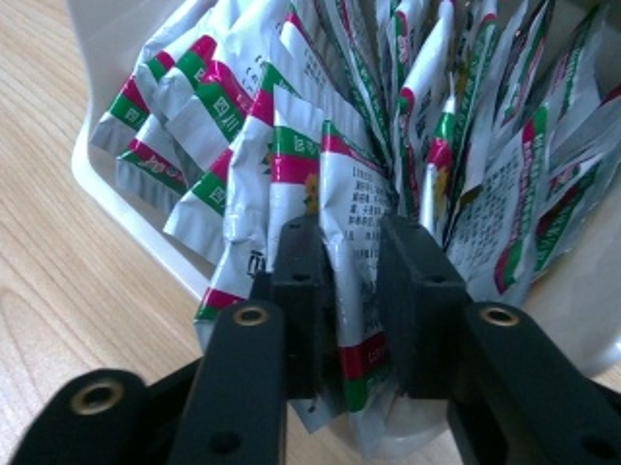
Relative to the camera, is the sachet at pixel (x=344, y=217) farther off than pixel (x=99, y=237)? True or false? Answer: false
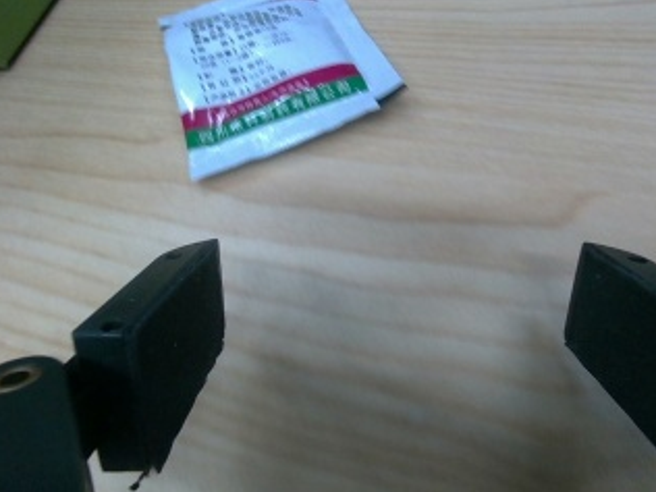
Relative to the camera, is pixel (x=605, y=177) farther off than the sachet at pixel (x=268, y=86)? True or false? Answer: false
